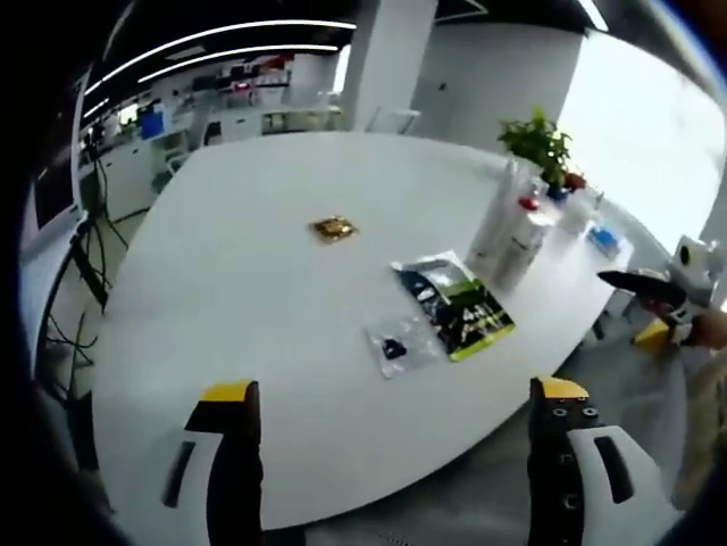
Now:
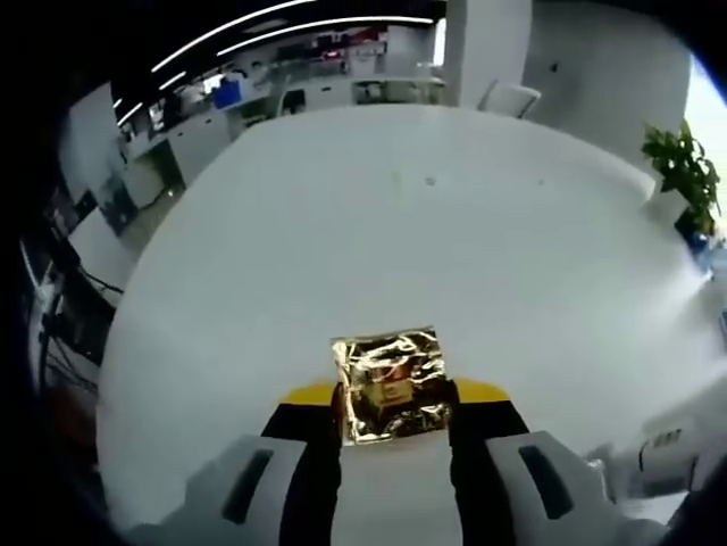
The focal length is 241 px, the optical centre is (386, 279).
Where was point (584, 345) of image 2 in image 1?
[423, 222]
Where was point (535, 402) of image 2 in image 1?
[397, 237]
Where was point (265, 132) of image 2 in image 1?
[211, 154]
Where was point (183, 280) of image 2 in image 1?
[194, 224]
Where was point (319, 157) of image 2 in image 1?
[264, 166]
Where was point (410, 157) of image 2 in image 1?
[319, 164]
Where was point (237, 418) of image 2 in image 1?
[254, 258]
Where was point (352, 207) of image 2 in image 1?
[293, 186]
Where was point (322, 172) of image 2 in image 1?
[269, 173]
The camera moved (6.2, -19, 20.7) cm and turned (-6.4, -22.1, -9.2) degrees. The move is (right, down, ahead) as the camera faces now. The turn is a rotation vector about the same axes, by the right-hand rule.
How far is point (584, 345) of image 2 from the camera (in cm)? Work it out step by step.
Same point in image 1: (423, 222)
Lens distortion: too large to triangulate
Depth ~ 16.4 cm
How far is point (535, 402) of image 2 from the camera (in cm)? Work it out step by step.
Same point in image 1: (397, 237)
Lens distortion: too large to triangulate
Depth ~ 14.1 cm
